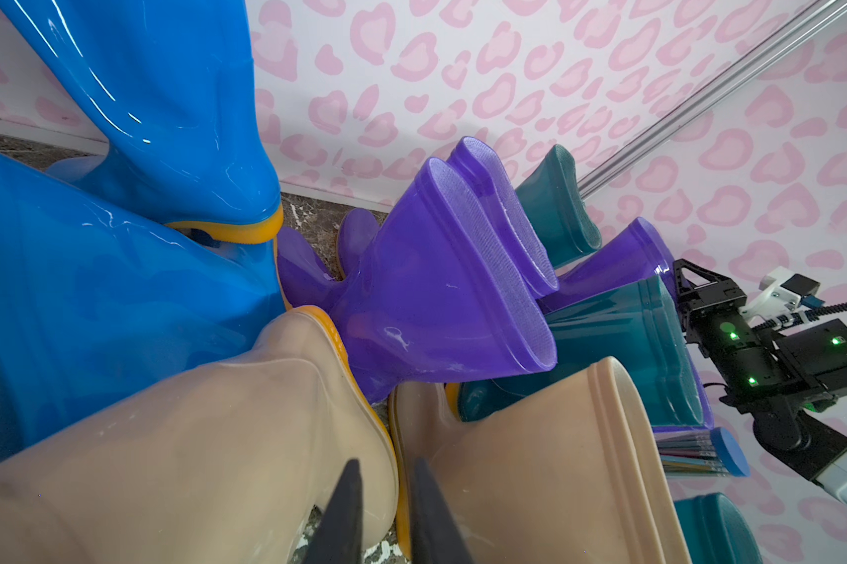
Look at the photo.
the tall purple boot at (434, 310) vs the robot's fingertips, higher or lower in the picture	higher
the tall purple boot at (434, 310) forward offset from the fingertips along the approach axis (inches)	6.6
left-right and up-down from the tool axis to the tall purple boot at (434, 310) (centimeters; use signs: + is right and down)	[3.9, 4.8]
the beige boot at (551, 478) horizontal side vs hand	right
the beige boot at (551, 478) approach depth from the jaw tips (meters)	0.105
